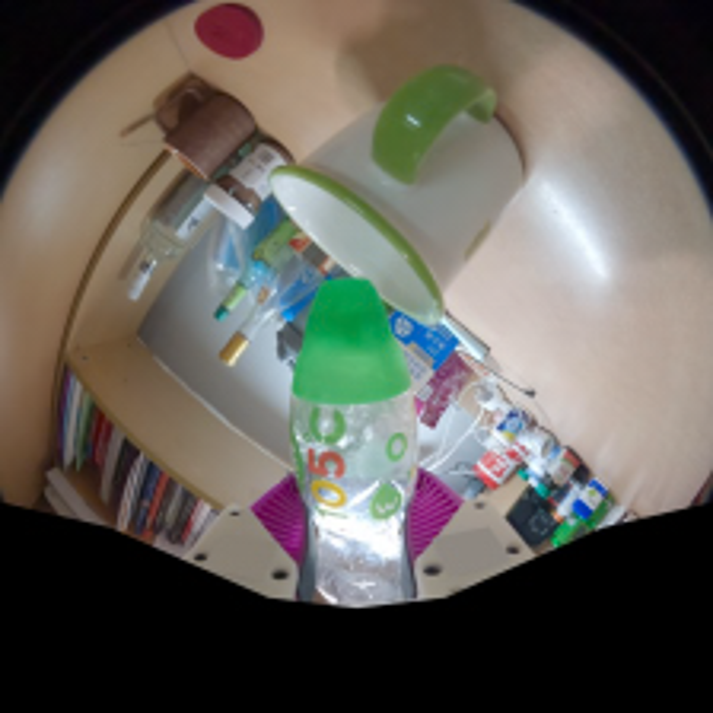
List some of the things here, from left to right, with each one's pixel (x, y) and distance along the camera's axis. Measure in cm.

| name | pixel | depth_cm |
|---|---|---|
| book | [173, 491] | 36.4 |
| clear glass bottle | [173, 227] | 31.6 |
| book | [189, 501] | 37.1 |
| book | [198, 514] | 37.7 |

